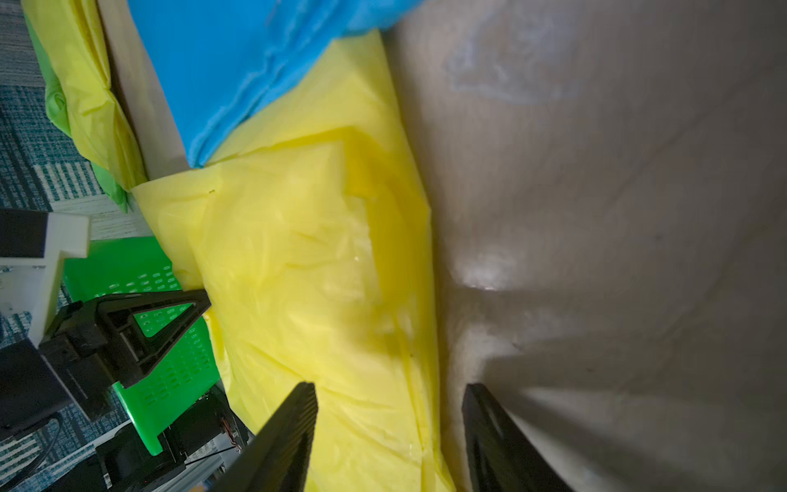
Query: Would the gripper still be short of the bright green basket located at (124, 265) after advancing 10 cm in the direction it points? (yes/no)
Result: yes
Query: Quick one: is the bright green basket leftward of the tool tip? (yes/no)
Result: yes
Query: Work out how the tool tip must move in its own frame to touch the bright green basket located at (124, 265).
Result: 29.6 cm left, 6.8 cm down and 19.8 cm forward
